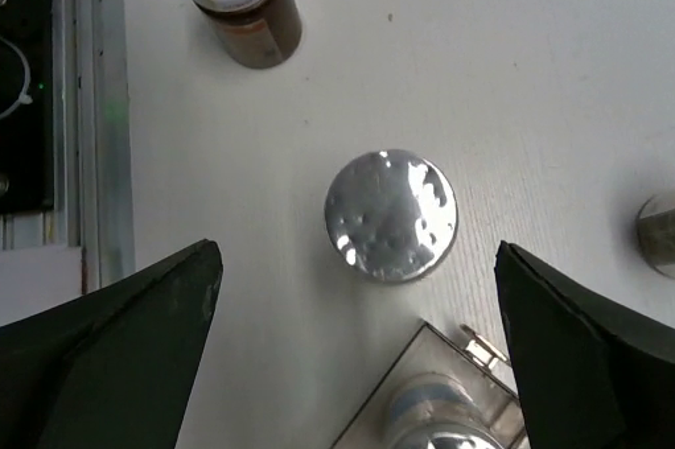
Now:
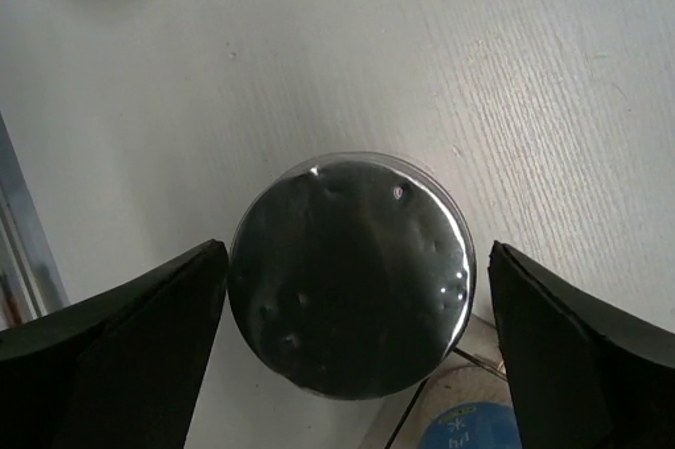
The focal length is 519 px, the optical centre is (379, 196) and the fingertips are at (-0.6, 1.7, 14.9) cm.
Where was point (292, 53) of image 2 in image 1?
[346, 127]
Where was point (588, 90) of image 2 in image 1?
[542, 187]
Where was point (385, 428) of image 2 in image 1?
[353, 414]
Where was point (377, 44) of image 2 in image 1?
[404, 131]
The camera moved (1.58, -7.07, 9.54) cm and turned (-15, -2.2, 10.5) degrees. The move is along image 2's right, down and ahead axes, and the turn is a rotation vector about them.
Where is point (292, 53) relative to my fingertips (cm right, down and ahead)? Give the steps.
Same point in image 1: (346, 127)
Lens distortion: small
Corrected for the turn = (346, 127) rotated by (15, 2.2, -10.5) degrees = (338, -13)
Parallax in y = -13 - 53 = -66 px
Pixels from centre = -13 - 196 = -209 px
Depth = (focal length × move down - pixels from centre × move ahead) / parallax = (519 × (-7.07) - (-209) × 9.54) / (-66) = (-3669.33 - (-1993.86)) / (-66) = -1675.47 / (-66) = 25.4 cm
Right of the camera = (x - centre x) × depth / focal length = (292 - 379) × 25.4 / 519 = -4.3 cm
Down from the camera = (y - centre y) × depth / focal length = (53 - 196) × 25.4 / 519 = -7.0 cm
Offset = (right, down, depth) - fingertips = (-4.3, -7.0, 25.4) - (-0.6, 1.7, 14.9) = (-3.7, -8.7, 10.5) cm
Between the fingers? no
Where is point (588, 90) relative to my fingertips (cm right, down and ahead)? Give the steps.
Same point in image 1: (542, 187)
Lens distortion: small
Corrected for the turn = (542, 187) rotated by (15, 2.2, -10.5) degrees = (555, 13)
Parallax in y = 13 - 90 = -77 px
Pixels from centre = 13 - 196 = -183 px
Depth = (focal length × move down - pixels from centre × move ahead) / parallax = (519 × (-7.07) - (-183) × 9.54) / (-77) = (-3669.33 - (-1745.82)) / (-77) = -1923.51 / (-77) = 25.0 cm
Right of the camera = (x - centre x) × depth / focal length = (588 - 379) × 25.0 / 519 = 10.1 cm
Down from the camera = (y - centre y) × depth / focal length = (90 - 196) × 25.0 / 519 = -5.1 cm
Offset = (right, down, depth) - fingertips = (10.1, -5.1, 25.0) - (-0.6, 1.7, 14.9) = (10.7, -6.8, 10.1) cm
Between the fingers? no
